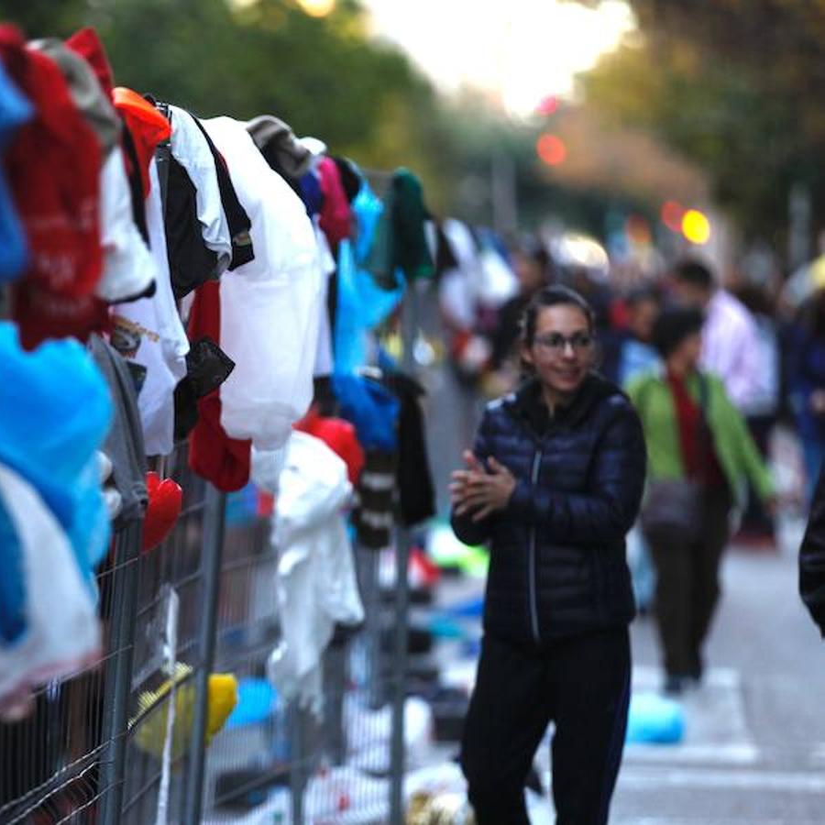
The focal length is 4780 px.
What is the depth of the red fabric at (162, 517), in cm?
1250.0
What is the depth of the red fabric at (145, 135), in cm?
1086.7
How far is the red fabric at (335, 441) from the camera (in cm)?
1618.7
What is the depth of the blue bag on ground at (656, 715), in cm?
2282.8
